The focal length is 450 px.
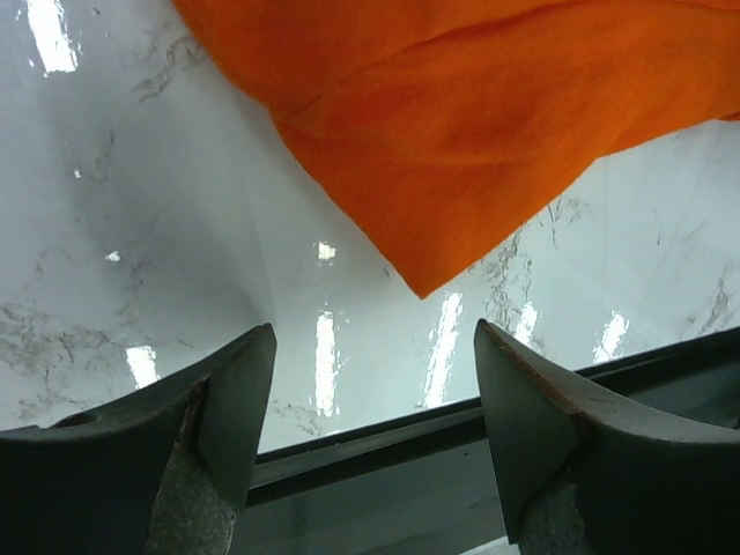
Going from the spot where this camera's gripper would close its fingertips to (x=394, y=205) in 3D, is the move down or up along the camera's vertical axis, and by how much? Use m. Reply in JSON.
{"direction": "up", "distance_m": 0.040}

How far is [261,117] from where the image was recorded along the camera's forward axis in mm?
119

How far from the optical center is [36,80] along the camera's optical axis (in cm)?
9.8

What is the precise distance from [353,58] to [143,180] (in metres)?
0.062

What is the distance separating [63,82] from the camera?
0.100 meters

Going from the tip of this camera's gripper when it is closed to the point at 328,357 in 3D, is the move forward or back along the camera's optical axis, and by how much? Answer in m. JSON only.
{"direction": "forward", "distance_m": 0.024}

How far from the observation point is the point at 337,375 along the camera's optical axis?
18.0 cm

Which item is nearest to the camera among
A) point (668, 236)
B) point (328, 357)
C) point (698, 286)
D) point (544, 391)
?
point (544, 391)

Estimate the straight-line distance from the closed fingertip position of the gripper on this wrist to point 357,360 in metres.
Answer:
0.033

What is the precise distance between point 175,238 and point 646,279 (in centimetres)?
21.5

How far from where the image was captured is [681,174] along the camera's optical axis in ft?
0.633

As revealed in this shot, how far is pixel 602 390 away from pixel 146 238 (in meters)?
0.119

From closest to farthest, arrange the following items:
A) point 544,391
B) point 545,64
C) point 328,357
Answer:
point 544,391
point 545,64
point 328,357

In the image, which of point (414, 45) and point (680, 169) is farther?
point (680, 169)

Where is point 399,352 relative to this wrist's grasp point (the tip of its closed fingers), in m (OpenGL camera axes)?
(0.011, -0.011, -0.036)

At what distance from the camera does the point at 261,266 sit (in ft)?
0.467

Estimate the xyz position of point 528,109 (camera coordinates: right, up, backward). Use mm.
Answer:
(43, 48, -126)

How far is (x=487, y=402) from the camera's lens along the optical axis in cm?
13.3

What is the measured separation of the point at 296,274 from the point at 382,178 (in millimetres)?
45

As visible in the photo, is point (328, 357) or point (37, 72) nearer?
point (37, 72)

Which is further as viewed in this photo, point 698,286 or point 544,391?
point 698,286

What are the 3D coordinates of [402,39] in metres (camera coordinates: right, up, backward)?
(0.006, 0.057, -0.106)

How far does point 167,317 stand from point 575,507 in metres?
0.120

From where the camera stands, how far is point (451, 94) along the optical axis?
0.118m

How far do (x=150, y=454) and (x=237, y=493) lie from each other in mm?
50

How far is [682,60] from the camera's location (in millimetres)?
136

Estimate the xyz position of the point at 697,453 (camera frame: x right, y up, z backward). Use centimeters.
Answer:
(3.3, -1.8, -4.6)
